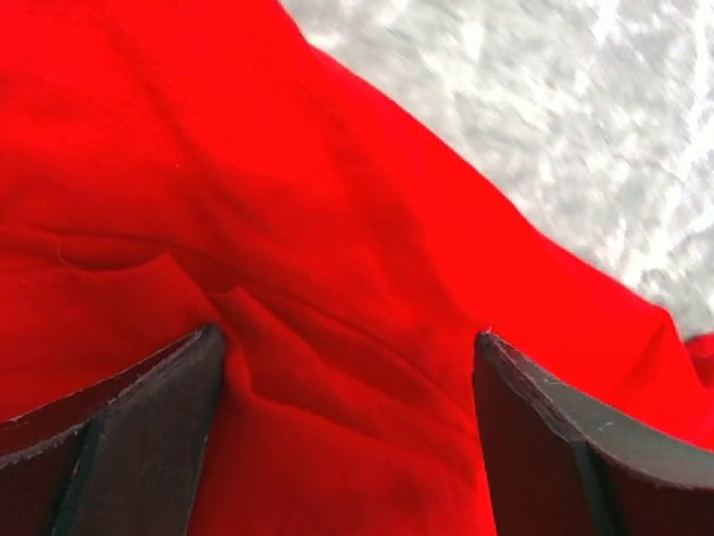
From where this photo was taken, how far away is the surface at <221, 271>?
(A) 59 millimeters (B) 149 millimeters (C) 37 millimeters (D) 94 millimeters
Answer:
(B)
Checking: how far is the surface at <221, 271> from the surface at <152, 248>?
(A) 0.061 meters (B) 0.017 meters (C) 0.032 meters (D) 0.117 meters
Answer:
(B)
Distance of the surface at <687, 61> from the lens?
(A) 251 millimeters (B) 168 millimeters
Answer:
(A)
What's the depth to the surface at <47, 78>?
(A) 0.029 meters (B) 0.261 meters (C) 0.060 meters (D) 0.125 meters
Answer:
(D)
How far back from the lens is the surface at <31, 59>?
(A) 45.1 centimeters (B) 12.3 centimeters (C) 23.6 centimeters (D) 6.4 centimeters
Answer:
(B)
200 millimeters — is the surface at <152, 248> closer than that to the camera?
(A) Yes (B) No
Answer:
(A)
